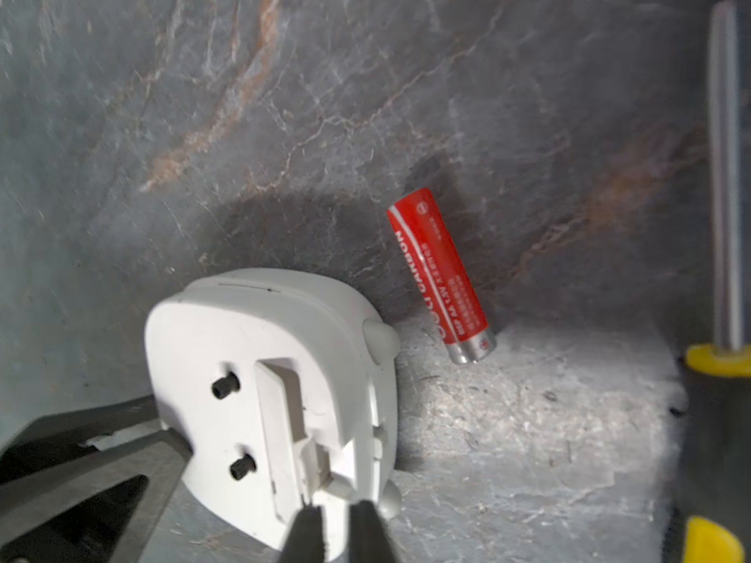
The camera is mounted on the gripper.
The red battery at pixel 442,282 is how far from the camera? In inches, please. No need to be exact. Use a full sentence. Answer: The red battery at pixel 442,282 has a depth from the camera of 4 in.
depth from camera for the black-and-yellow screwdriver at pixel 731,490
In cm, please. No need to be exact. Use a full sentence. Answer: The black-and-yellow screwdriver at pixel 731,490 is at a depth of 9 cm.
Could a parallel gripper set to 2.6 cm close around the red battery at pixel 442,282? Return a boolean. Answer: true
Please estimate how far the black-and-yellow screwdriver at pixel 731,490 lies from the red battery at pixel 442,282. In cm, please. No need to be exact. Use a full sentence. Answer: Measured point to point, the black-and-yellow screwdriver at pixel 731,490 and the red battery at pixel 442,282 are 7 cm apart.
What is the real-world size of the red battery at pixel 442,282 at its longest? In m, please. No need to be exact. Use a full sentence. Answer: At its longest, the red battery at pixel 442,282 measures roughly 0.05 m.
